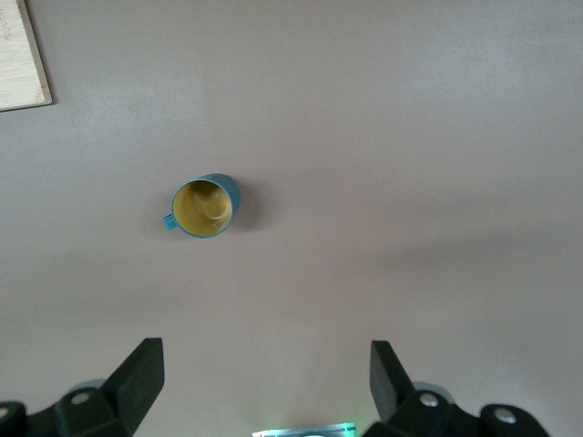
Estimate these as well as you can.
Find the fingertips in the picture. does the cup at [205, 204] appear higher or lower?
Higher.
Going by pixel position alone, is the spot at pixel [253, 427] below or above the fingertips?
Below.
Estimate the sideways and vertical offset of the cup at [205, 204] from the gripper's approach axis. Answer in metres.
Left: 0.126 m, then up: 0.038 m.
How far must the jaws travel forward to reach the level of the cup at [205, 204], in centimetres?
40.5 cm.
